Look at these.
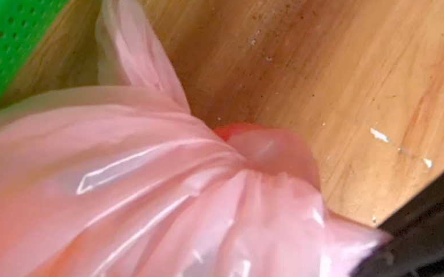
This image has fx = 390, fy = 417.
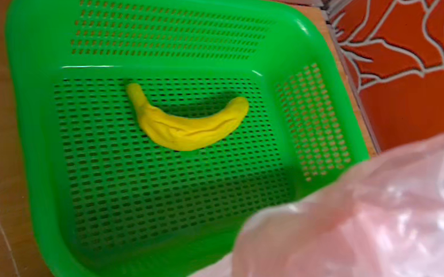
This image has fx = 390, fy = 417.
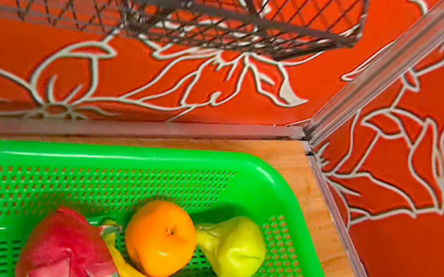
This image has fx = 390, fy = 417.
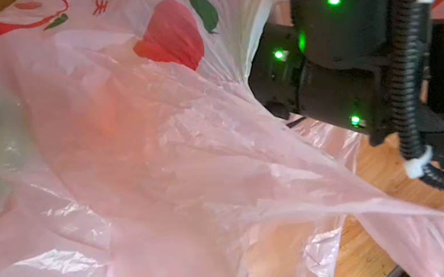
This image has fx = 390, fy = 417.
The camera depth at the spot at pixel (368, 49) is seventeen centimetres.
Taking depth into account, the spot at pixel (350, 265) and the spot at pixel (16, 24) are forty centimetres apart.
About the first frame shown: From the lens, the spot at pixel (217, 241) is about nine centimetres away.
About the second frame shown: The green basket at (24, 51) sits thirty-one centimetres from the camera.
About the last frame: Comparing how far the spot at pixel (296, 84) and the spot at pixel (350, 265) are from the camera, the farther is the spot at pixel (350, 265).
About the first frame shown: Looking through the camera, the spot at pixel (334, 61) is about twenty-five centimetres away.
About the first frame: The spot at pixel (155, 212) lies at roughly nine centimetres from the camera.
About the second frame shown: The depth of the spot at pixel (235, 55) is fifty-two centimetres.
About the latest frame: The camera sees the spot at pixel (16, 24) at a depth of twenty-three centimetres.
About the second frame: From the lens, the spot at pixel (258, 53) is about fifty-four centimetres away.
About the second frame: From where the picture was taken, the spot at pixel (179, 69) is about forty-nine centimetres away.
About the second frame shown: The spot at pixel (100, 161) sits thirty-nine centimetres from the camera.
